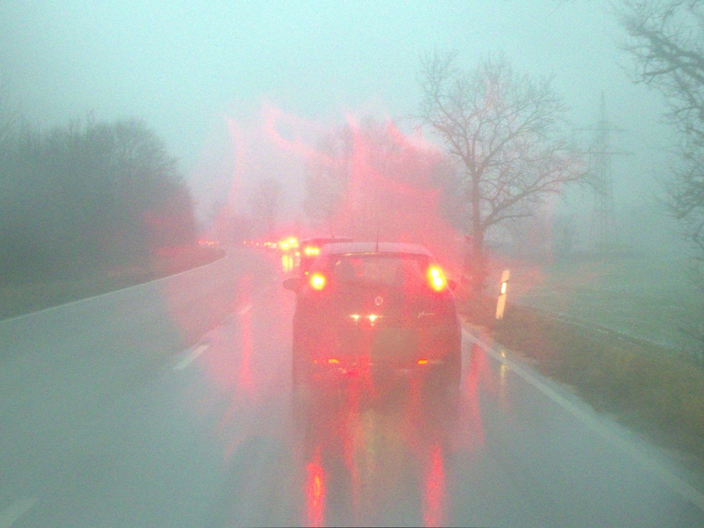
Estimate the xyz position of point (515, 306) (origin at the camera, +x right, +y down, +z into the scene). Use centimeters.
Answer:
(289, 74, 2668)

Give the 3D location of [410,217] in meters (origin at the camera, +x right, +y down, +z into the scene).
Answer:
(0.53, -0.42, 13.77)

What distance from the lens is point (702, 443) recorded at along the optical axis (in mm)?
11025

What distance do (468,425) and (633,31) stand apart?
50.1 ft

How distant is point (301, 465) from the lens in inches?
543

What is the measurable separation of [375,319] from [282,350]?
896 millimetres

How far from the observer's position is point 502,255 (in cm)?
2673

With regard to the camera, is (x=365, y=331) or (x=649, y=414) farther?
(x=365, y=331)

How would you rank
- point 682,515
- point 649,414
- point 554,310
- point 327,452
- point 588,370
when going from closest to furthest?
1. point 682,515
2. point 649,414
3. point 327,452
4. point 588,370
5. point 554,310

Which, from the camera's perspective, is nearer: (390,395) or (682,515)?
(682,515)

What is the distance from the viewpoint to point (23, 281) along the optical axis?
27.1m

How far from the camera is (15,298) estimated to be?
26850 mm

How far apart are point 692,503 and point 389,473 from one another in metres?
5.14

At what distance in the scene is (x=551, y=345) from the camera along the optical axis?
2173 cm

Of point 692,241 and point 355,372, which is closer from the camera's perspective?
point 355,372

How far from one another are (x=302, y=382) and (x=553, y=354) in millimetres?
6605

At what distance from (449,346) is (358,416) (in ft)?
3.41

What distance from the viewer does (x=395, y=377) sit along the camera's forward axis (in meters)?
13.7

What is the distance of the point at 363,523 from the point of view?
13770 mm

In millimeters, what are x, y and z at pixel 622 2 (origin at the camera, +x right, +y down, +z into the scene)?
(5156, -4938, 28647)

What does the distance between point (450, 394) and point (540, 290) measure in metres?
13.2

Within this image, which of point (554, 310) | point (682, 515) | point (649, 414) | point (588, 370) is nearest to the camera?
point (682, 515)

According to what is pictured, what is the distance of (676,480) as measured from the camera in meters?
9.55
